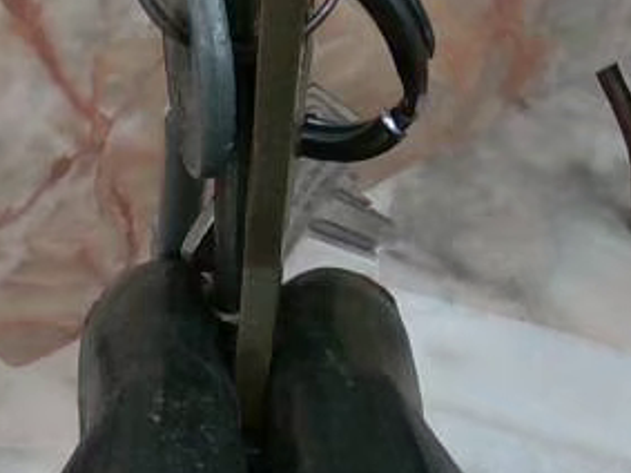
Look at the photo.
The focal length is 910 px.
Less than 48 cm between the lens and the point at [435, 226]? no
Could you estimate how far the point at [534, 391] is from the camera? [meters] approx. 0.93 m
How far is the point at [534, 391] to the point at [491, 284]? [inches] approx. 5 in
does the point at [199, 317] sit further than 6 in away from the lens no
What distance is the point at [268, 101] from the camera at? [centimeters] approx. 7 cm
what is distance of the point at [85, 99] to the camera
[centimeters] approx. 57 cm
